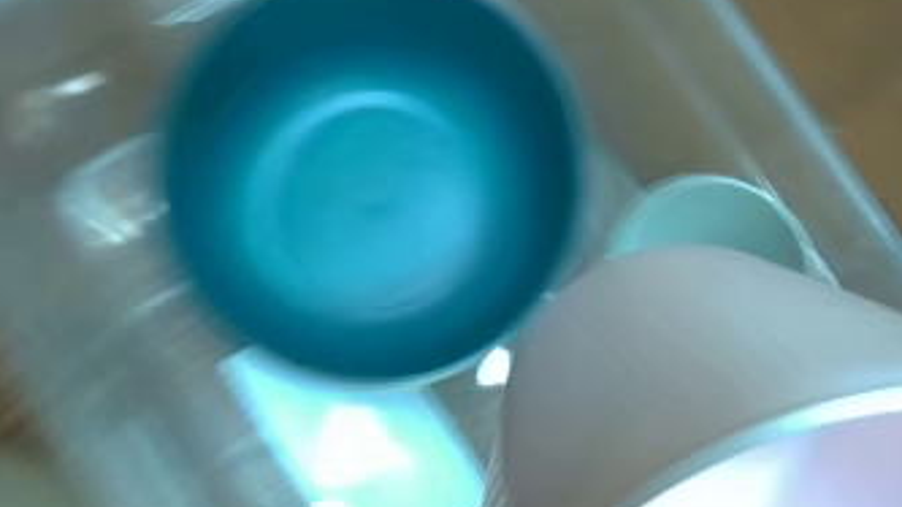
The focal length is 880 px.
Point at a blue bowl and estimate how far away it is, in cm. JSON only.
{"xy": [375, 142], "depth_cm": 40.5}
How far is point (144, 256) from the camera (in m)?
0.418
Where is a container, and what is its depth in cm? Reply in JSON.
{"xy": [272, 475], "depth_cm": 40.3}
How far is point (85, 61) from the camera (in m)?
0.338
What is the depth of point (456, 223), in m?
0.402
